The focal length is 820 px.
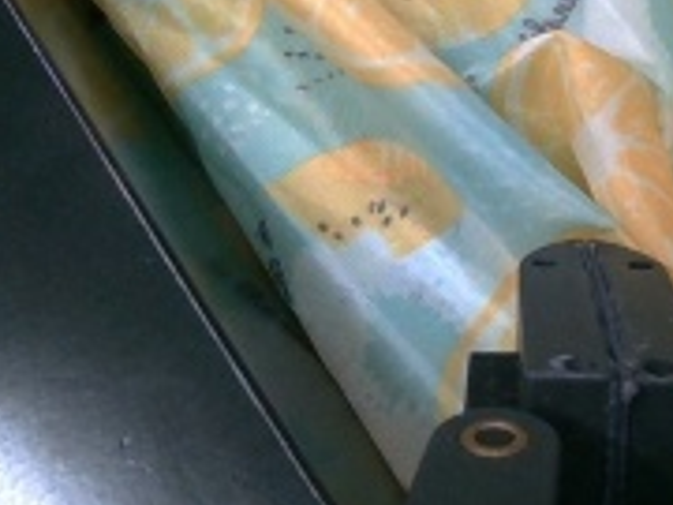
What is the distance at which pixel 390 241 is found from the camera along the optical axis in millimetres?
103

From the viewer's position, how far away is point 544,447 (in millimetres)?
66

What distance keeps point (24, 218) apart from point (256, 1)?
57mm

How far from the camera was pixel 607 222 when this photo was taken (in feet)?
0.293

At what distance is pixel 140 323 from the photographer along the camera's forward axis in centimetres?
9.8

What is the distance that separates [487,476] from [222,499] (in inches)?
1.38

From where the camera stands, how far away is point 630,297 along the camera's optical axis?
3.21 inches

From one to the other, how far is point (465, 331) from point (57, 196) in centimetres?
5.3

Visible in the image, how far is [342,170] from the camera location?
131mm

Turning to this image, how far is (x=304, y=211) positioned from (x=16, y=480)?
55mm

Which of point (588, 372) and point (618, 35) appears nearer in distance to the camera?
point (588, 372)

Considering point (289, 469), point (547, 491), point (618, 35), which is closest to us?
point (547, 491)

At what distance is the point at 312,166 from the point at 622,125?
0.175ft

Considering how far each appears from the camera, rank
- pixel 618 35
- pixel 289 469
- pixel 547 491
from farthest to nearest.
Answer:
1. pixel 618 35
2. pixel 289 469
3. pixel 547 491

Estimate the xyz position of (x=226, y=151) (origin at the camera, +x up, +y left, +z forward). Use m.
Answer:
(0.017, 0.017, 0.139)

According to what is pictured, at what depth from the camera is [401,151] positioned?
119 millimetres

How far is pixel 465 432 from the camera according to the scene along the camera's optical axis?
6.9 centimetres

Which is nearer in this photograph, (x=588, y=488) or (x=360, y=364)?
(x=588, y=488)

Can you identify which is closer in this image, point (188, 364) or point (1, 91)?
point (188, 364)

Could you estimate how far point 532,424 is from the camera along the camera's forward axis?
6.9 centimetres

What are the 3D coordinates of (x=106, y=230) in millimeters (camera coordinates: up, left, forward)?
(3, 26, 104)

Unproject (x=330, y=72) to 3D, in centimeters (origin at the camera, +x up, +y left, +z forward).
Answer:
(2.9, 0.0, 13.5)

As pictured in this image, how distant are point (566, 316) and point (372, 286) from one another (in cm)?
2.8
